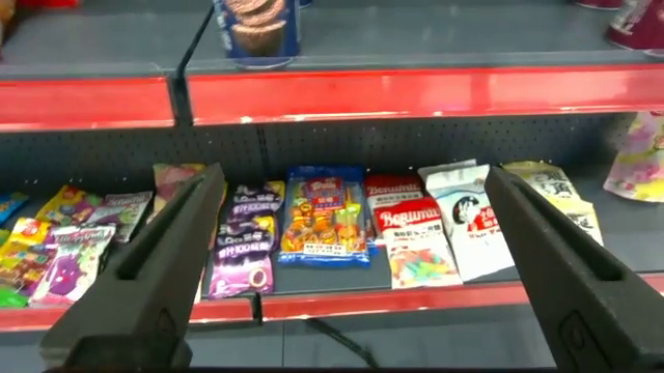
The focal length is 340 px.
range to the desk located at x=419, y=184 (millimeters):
Not in view.
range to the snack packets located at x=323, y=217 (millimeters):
656
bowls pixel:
Not in this picture.
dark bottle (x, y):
Not in view.
